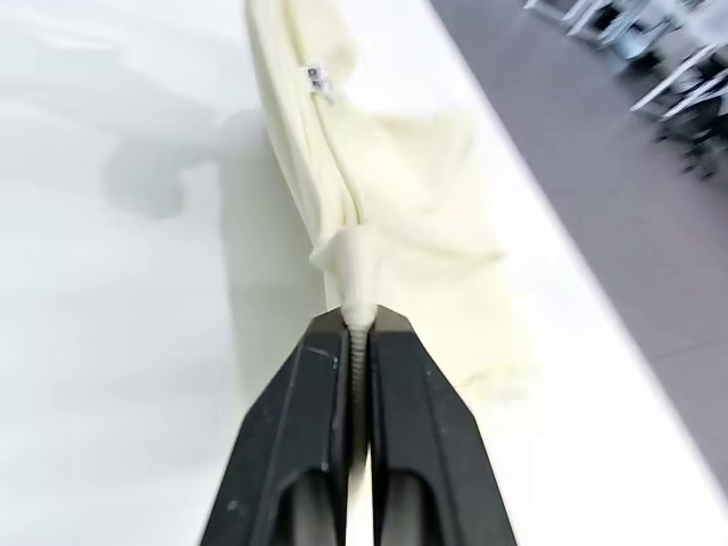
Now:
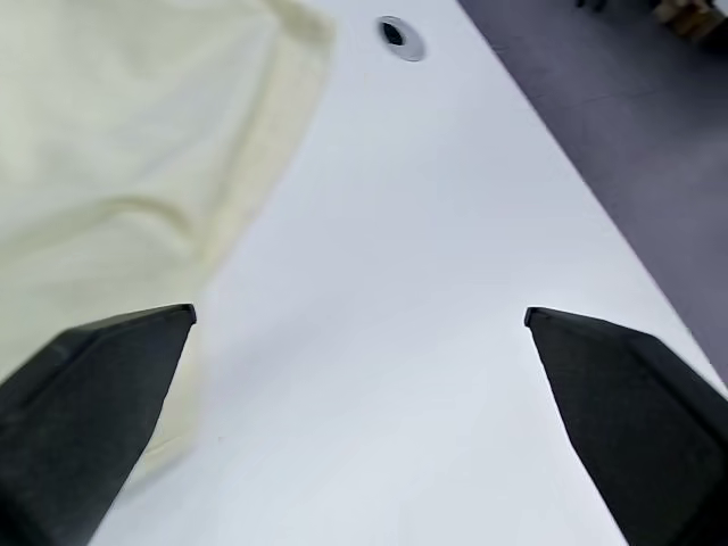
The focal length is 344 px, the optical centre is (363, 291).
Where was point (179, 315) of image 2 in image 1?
on the gripper
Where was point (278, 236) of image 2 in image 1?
[238, 370]
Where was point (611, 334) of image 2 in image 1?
on the gripper
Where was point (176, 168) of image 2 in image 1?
[166, 277]
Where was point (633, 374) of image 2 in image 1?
on the gripper
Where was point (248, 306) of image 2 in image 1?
[162, 450]
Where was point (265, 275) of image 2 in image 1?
[201, 415]
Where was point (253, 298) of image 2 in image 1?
[172, 441]
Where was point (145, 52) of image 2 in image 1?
[195, 164]
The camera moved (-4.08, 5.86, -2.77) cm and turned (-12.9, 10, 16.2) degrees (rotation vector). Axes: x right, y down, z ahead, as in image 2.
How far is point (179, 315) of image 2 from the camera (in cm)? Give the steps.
Match in image 1: it moves with the camera, so can't triangulate
Depth ≈ 9.2 cm
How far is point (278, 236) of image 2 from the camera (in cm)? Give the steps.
Match in image 1: (238, 370)
Lens distortion: small
Corrected for the turn = (238, 370) rotated by (12.9, -10, -16.2) degrees = (190, 336)
Disparity in y = 336 − 236 = 100 px
Pixels from centre = 336 − 291 = 45 px
Depth = (focal length × move down − pixels from centre × move ahead) ÷ disparity = (344 × 5.86 − 45 × (-2.77)) ÷ 100 = (2015.84 − (-124.65)) ÷ 100 = 2140.49 ÷ 100 = 21.4 cm
